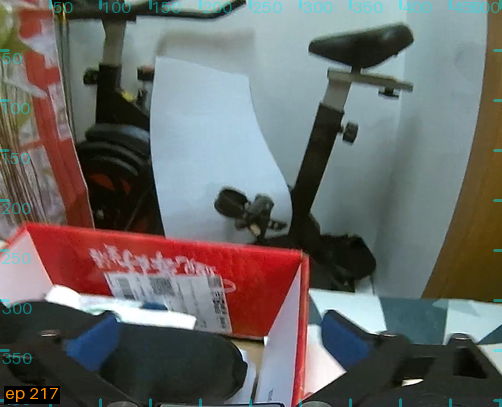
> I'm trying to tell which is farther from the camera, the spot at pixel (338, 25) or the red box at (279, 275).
The spot at pixel (338, 25).
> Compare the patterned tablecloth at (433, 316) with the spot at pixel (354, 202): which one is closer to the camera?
The patterned tablecloth at (433, 316).
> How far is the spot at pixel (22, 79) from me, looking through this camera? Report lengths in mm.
555 millimetres.
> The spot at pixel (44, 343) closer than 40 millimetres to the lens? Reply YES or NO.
NO.
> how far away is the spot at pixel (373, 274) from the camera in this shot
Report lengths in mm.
1091 millimetres.
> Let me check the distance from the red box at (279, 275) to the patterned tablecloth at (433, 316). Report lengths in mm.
245 millimetres.
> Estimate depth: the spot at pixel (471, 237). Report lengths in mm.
463 millimetres.
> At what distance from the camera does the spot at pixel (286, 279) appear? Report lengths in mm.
280 millimetres.
